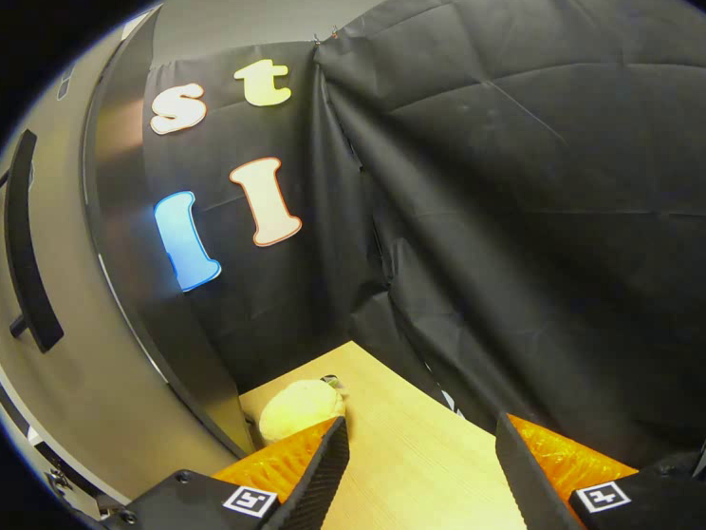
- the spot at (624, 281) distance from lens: 40.6 centimeters
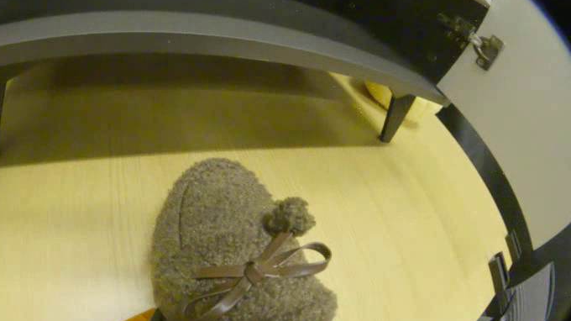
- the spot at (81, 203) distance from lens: 13.9 centimeters
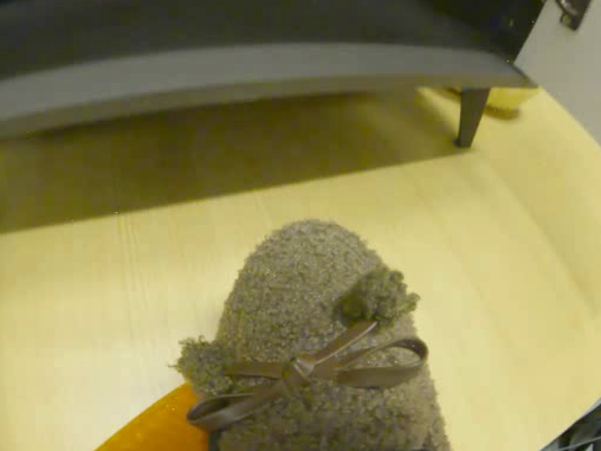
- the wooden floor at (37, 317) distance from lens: 16.8 centimeters
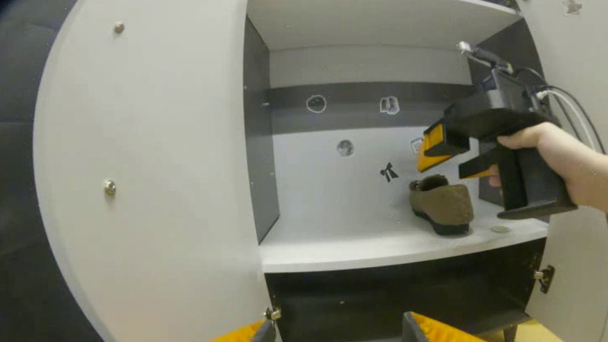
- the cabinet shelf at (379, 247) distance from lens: 34.3 centimeters
